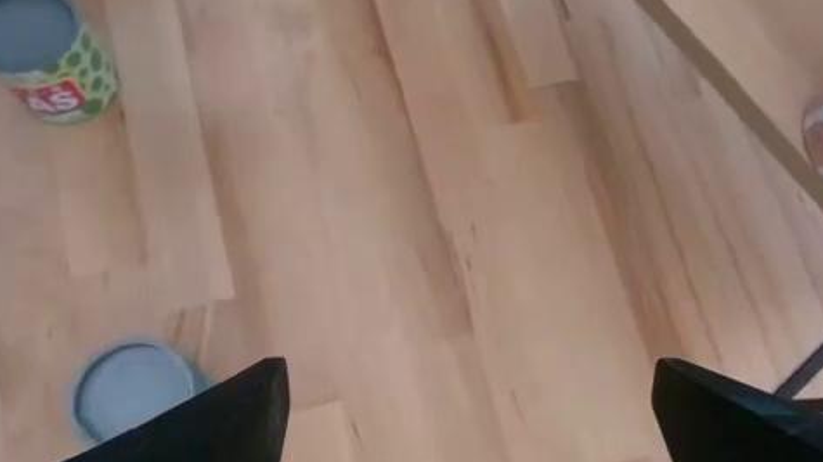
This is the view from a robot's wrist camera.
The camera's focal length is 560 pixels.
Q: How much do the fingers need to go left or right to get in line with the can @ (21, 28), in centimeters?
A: 24.4 cm left
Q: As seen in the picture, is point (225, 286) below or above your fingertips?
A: Above
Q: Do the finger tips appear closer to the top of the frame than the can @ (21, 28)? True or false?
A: False
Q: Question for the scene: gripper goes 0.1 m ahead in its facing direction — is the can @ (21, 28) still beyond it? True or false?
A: True
